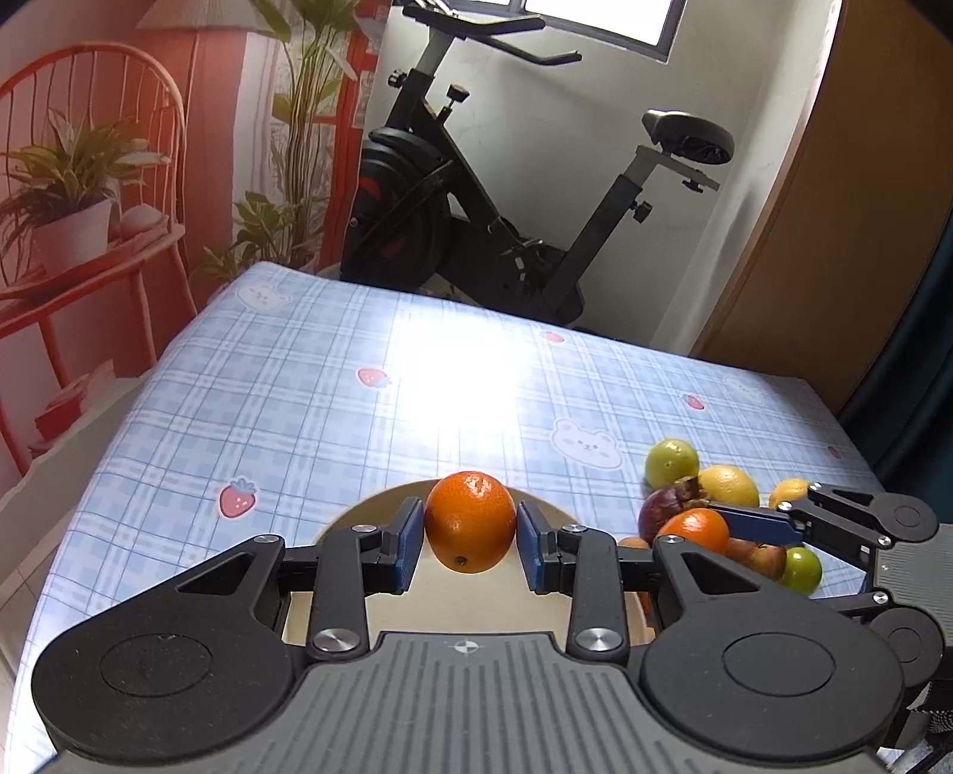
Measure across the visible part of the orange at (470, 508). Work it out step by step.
Physical size ≈ 3.4 cm
Edge pixels: (470, 471), (470, 573)
Apparent size = 573 - 471 = 102 px
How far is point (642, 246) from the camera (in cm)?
119.3
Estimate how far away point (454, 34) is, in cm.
76.0
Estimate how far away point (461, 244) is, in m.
1.11
